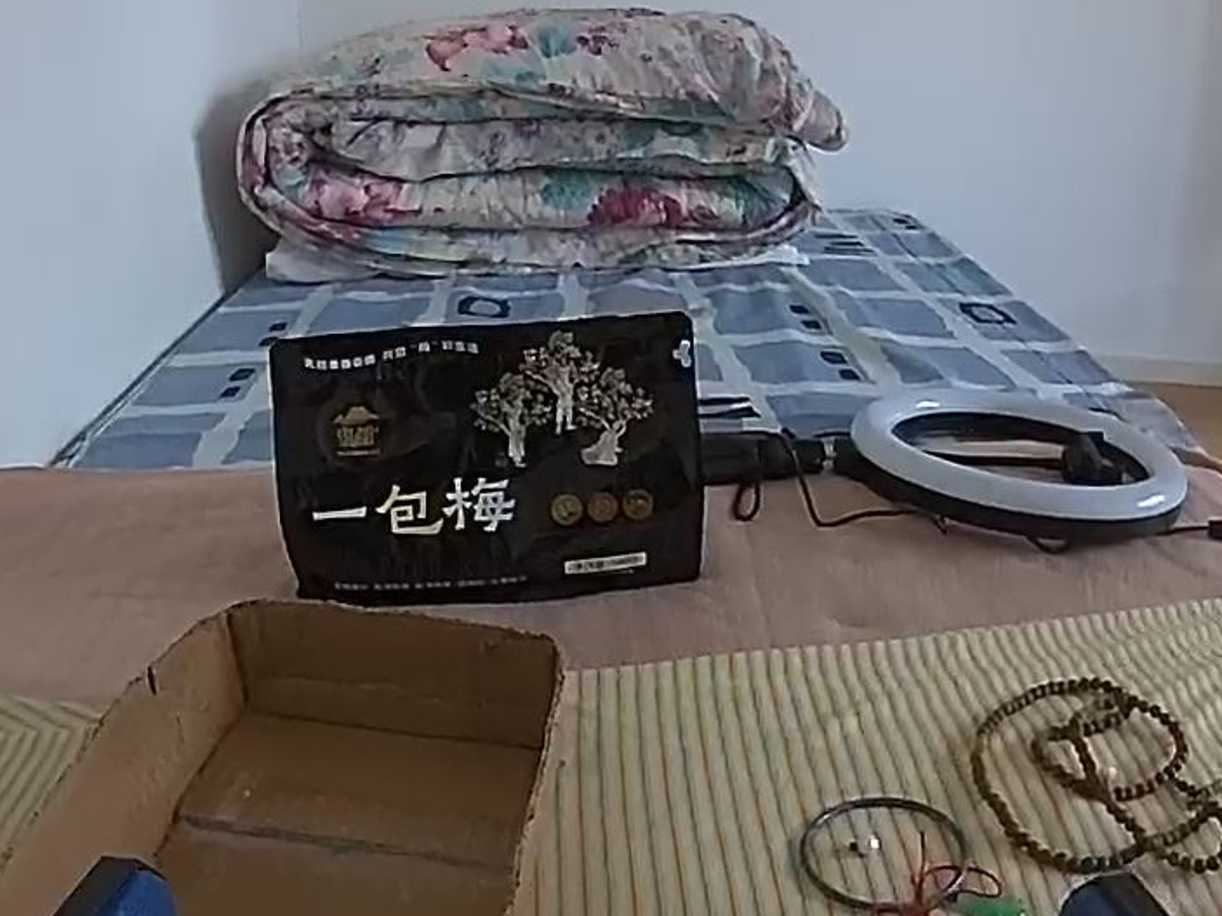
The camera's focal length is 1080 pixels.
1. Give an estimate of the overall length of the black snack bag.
23 cm
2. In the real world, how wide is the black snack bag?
15 cm
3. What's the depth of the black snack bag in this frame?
58 cm
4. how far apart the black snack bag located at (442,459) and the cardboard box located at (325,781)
20 cm
